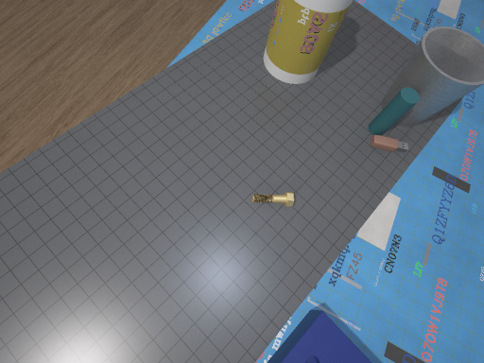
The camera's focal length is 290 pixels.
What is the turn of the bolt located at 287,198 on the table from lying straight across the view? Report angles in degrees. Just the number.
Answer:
1
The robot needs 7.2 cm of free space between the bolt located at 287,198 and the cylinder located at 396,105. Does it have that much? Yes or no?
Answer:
Yes
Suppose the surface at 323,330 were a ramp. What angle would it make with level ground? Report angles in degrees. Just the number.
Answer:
0
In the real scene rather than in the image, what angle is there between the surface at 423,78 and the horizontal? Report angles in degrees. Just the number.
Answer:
83
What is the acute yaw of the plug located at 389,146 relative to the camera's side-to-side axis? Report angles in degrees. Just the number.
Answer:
11
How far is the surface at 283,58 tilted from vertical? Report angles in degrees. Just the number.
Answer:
0
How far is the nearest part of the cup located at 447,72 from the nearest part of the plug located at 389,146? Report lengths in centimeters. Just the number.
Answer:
2.6
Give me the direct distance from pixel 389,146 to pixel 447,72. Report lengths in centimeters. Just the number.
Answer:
9.7
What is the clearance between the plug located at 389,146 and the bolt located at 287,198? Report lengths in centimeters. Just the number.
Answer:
10.9
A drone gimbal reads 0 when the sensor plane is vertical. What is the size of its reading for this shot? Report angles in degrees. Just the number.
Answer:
66
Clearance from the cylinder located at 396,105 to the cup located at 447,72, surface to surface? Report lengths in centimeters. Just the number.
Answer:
0.7
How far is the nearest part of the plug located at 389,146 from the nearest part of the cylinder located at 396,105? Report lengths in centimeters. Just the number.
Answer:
0.5
